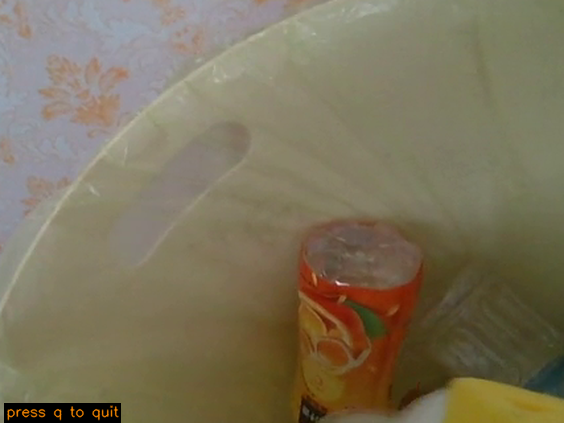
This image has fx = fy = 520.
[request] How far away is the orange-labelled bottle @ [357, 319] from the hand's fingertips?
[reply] About 180mm straight-line.
